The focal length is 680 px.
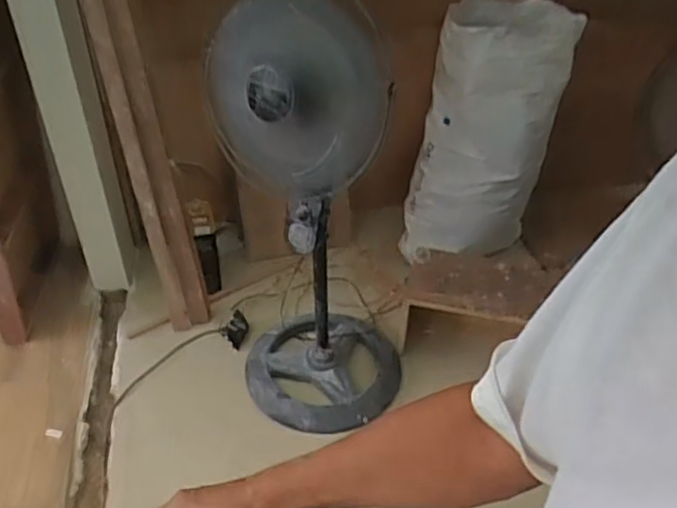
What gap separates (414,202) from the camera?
6.742 ft

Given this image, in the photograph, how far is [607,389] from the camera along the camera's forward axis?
0.285 m

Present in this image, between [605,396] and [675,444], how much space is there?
38mm

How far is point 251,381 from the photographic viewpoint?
1638 mm

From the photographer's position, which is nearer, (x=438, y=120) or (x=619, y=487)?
(x=619, y=487)

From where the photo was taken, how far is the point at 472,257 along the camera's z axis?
198.4 centimetres

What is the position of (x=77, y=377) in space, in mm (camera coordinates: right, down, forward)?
(-712, 336, 1799)

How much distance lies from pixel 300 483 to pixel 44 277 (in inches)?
64.77

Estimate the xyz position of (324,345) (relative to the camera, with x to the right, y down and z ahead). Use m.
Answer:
(-0.037, 0.234, 1.737)

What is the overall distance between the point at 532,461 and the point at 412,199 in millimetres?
1677

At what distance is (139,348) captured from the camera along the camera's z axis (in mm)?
1871

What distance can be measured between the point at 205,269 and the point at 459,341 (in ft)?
2.426

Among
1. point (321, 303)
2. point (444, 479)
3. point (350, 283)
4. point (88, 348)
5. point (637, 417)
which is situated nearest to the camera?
point (637, 417)

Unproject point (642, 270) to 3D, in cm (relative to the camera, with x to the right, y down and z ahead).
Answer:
(12.1, 0.7, 28.4)

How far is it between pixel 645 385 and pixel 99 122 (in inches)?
69.87

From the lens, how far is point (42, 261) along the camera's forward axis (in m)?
1.963

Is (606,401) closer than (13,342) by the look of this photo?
Yes

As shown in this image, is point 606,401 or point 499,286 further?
point 499,286

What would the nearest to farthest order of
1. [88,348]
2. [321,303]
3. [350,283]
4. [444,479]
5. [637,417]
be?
[637,417], [444,479], [321,303], [88,348], [350,283]

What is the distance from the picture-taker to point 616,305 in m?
0.293

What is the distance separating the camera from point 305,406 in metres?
1.681

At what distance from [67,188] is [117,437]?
73.8cm

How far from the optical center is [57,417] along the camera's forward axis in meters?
1.702
